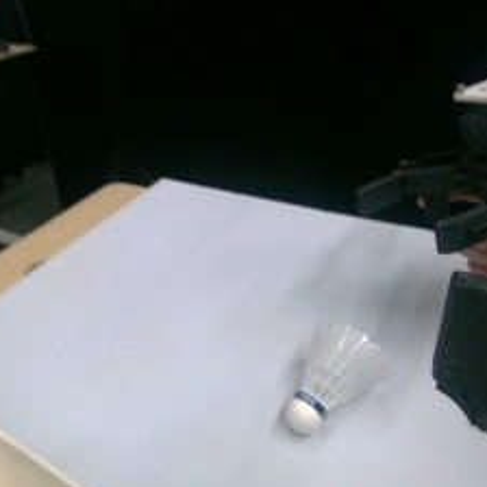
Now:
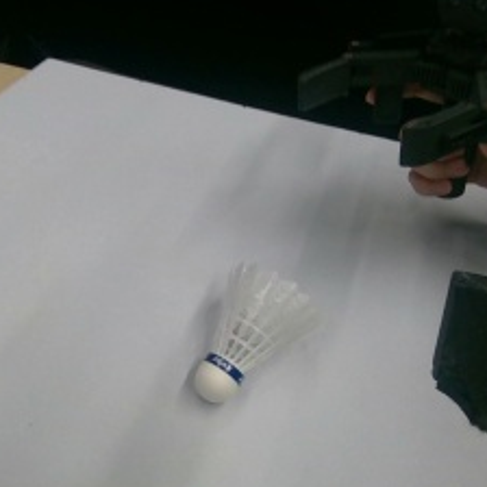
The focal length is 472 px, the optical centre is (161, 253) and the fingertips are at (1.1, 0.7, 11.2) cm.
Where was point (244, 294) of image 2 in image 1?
[325, 344]
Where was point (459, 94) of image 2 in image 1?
out of view
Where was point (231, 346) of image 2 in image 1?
[315, 386]
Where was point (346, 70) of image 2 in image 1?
[397, 183]
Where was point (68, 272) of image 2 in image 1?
[179, 338]
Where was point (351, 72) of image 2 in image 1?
[401, 184]
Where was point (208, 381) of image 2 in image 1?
[297, 414]
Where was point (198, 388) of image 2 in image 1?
[288, 420]
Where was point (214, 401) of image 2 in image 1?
[302, 432]
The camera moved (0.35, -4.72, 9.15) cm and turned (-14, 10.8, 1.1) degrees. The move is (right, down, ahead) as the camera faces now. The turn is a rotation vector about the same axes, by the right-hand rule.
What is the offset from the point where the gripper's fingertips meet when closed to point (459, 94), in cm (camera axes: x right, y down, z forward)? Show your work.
In image 1: out of view, so can't triangulate
Depth ≈ 27.1 cm
Right of the camera ≈ 17.3 cm
Down from the camera ≈ -9.2 cm
Offset = (right, down, depth) - fingertips = (17.3, -9.2, 27.1) - (1.1, 0.7, 11.2) = (16.2, -9.9, 15.9) cm
Between the fingers? no
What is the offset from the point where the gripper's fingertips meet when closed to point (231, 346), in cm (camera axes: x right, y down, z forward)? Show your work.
In image 1: (315, 386)
Lens distortion: small
With the camera's turn undone = (315, 386) rotated by (14, -10.8, -1.1) degrees = (218, 262)
Parallax in y = 262 - 346 = -84 px
Pixels from centre = 262 - 253 = 9 px
Depth = (focal length * move down - pixels from centre * move ahead) / parallax = (472 * (-4.72) - 9 * 9.15) / (-84) = (-2227.84 - 82.35) / (-84) = -2310.19 / (-84) = 27.5 cm
Right of the camera = (x - centre x) * depth / focal length = (231 - 161) * 27.5 / 472 = 4.1 cm
Down from the camera = (y - centre y) * depth / focal length = (346 - 253) * 27.5 / 472 = 5.4 cm
Offset = (right, down, depth) - fingertips = (4.1, 5.4, 27.5) - (1.1, 0.7, 11.2) = (3.0, 4.7, 16.3) cm
Between the fingers? no
